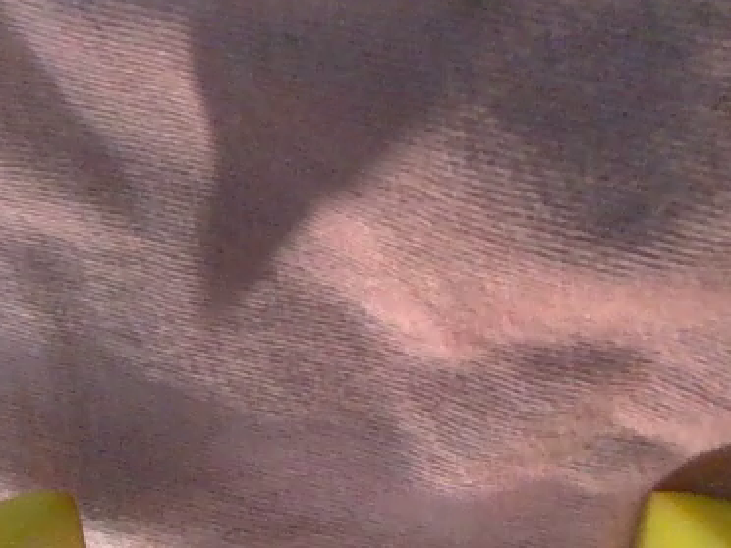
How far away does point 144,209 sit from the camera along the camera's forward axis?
0.09m

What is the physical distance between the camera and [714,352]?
3.22 inches

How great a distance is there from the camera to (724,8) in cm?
7.0

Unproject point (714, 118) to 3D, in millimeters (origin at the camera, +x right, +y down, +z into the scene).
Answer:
(33, -15, 72)

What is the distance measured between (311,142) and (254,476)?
0.150 feet

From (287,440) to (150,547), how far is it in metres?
0.03

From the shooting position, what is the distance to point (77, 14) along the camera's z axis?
84 millimetres

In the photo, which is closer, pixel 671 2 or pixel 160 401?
pixel 671 2

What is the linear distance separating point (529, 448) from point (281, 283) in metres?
0.04

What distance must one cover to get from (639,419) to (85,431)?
2.79 inches

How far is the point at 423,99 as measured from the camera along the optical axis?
77 mm

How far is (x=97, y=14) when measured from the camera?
0.08 meters

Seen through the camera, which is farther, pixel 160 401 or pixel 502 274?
pixel 160 401

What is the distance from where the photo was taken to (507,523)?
0.10 metres

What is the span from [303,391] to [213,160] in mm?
31

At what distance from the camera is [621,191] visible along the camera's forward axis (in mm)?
74

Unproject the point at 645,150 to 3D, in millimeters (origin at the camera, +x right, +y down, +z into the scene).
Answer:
(27, -12, 74)

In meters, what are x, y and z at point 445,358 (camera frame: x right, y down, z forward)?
(0.009, 0.010, 0.090)

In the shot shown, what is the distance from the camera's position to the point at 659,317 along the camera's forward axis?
8.0cm

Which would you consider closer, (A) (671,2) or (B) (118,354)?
(A) (671,2)

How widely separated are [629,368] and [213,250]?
5.0 cm
